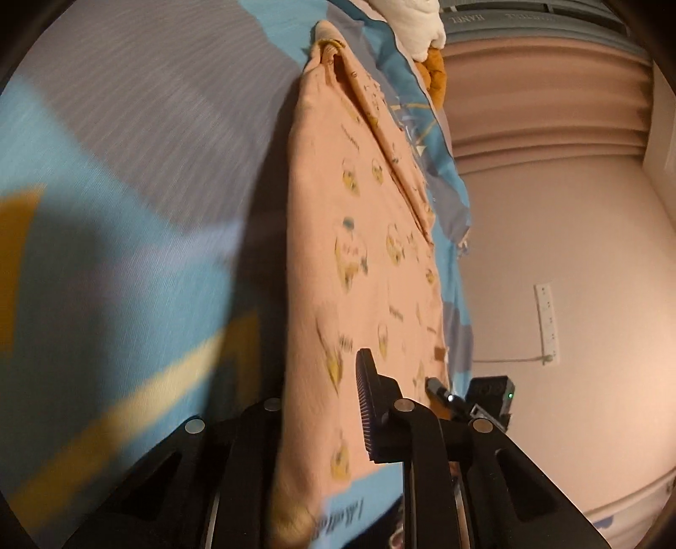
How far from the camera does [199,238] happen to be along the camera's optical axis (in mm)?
70

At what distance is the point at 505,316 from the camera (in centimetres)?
103.2

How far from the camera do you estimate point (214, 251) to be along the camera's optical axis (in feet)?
0.25

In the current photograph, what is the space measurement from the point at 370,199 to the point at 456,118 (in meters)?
1.38

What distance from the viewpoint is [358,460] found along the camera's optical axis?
11.9cm

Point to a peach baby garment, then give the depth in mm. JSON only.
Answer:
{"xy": [359, 254], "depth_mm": 158}

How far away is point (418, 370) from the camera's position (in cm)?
25.7

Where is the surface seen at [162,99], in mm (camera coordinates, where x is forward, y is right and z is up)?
(52, -56, 62)

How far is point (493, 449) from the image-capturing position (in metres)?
0.05

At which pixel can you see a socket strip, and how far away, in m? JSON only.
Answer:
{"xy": [547, 321], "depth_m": 0.908}

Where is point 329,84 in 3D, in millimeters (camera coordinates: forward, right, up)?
(164, -6, 168)

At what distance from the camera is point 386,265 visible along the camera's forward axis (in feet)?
0.66

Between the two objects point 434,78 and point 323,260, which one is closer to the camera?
point 323,260

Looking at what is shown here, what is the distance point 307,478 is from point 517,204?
158.6 cm

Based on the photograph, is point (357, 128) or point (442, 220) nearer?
point (357, 128)

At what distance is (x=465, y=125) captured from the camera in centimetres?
109.9

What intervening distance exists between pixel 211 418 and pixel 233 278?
0.05 m

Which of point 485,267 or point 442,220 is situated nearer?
point 442,220

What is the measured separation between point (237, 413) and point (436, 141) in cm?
68.5
